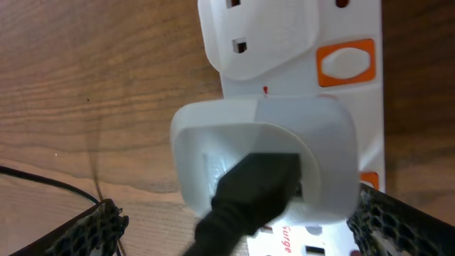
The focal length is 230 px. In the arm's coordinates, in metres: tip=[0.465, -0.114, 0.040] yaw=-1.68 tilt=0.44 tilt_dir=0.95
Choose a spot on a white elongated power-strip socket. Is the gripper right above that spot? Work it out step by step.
White elongated power-strip socket: pixel (289, 47)
Where the gripper would land: (257, 168)
Gap right in the picture ≈ 0.019 m
Gap up in the picture ≈ 0.065 m
Picture right, in the arm's axes = (cos(yaw), sin(yaw)) = (cos(-1.68), sin(-1.68)) = (-0.109, -0.994)
Picture up, in the arm's axes = (-sin(yaw), cos(yaw)) = (0.994, -0.109)
Move = gap right × picture right + gap up × picture up = 0.019 × (-0.109, -0.994) + 0.065 × (0.994, -0.109) = (0.063, -0.026) m
Target = tip + move = (0.465, -0.114) + (0.063, -0.026) = (0.528, -0.140) m
Length of the move = √(0.063² + (-0.026)²) = 0.068 m
Lined up (within 0.02 m)? 0.068 ≥ 0.02, so no
